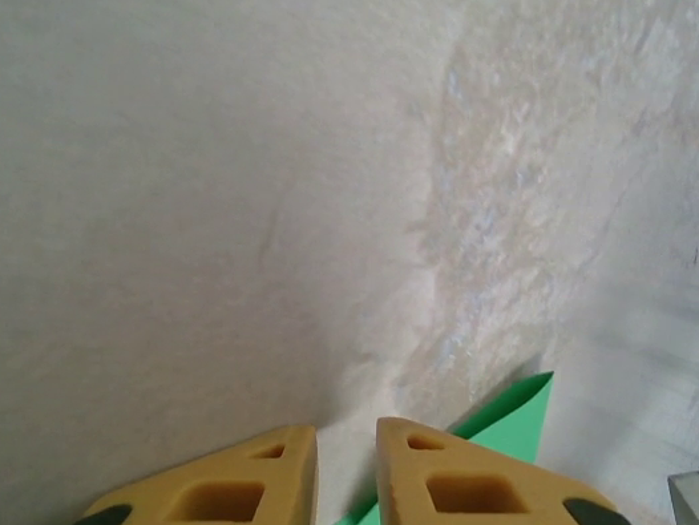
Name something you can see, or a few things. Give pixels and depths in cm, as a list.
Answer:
- green paper [514, 415]: 14.7 cm
- bare table [182, 202]: 6.4 cm

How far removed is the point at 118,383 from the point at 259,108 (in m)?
0.040

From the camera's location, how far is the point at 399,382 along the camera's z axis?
4.35 inches

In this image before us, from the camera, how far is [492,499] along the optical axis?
72 millimetres

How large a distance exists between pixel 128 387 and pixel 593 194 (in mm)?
143

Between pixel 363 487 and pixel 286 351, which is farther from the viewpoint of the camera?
pixel 363 487

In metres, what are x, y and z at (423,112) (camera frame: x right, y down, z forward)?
(0.013, -0.027, 0.092)

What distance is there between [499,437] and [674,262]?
166 mm

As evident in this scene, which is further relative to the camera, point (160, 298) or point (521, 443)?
point (521, 443)

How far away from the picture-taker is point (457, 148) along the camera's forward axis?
0.335 feet

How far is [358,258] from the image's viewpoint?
0.090 meters

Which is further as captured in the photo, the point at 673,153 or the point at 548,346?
the point at 673,153

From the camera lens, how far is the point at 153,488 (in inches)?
2.67

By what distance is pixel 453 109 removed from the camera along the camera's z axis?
0.098 m

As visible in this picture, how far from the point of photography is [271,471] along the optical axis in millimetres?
72

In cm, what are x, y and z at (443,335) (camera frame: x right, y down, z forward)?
(2.1, 1.6, 11.8)

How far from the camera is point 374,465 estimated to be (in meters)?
0.113

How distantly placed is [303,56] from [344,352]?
2.02 inches
